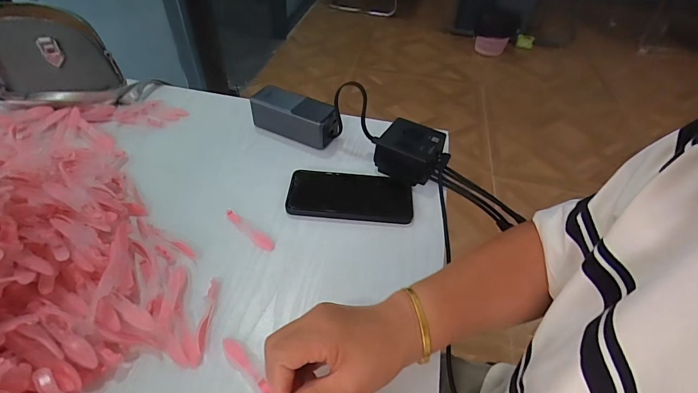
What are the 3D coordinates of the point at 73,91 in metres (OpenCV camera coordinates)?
(-0.411, -0.156, 0.546)

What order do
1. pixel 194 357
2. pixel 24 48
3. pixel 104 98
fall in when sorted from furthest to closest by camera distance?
1. pixel 104 98
2. pixel 24 48
3. pixel 194 357

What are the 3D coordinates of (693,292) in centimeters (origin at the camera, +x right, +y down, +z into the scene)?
(18.1, 5.0, 19.2)

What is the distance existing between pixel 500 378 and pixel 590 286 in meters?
0.263

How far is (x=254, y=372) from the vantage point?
322 millimetres

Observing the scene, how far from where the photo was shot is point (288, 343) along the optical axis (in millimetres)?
253

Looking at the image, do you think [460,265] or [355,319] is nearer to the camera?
[355,319]

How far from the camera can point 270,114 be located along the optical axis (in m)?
0.548

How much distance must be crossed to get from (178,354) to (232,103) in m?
0.428

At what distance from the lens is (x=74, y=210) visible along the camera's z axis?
38.5cm

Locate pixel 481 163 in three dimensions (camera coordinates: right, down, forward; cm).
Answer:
(68.8, -17.1, 189.3)

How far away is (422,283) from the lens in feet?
1.092

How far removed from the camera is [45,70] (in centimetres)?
52.2

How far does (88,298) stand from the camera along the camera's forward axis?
0.331 metres

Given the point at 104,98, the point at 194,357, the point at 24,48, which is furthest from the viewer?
the point at 104,98

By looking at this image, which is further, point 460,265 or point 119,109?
point 119,109

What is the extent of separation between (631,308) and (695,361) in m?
0.035

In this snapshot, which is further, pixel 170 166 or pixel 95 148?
pixel 170 166

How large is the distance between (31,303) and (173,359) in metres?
0.128

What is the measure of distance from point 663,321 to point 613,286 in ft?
0.167

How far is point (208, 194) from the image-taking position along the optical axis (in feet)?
1.910

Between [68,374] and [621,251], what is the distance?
0.419 m

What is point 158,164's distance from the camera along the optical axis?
1.878 ft
